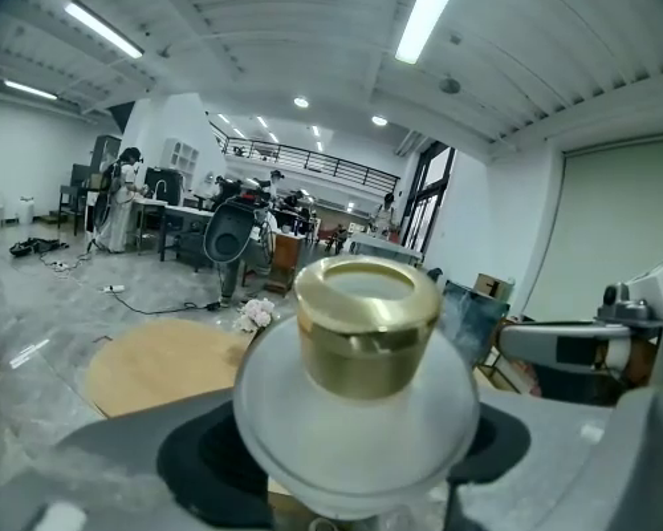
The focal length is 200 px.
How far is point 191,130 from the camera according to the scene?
3.66 meters

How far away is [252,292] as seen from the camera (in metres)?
2.13

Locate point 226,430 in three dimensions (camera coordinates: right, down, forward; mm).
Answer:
(-44, 66, 62)

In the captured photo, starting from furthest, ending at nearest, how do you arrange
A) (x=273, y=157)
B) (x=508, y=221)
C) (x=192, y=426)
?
(x=273, y=157)
(x=508, y=221)
(x=192, y=426)

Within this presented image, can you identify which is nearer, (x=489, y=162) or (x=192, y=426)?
(x=192, y=426)

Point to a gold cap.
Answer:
(367, 328)

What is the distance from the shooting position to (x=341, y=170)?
6.20m

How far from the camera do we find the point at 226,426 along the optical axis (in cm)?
6.2

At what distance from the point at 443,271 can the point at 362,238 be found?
1377 mm

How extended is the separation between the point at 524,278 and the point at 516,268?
0.478 ft

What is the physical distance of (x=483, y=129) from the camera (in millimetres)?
1854

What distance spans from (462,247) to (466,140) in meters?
1.47

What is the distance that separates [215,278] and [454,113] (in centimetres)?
352.5

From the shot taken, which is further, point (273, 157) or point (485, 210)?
point (273, 157)

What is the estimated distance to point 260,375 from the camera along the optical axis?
68 mm

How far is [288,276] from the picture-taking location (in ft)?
7.73

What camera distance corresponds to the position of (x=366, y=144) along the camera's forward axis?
19.240ft

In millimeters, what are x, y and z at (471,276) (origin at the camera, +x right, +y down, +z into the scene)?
(1732, 121, 2162)
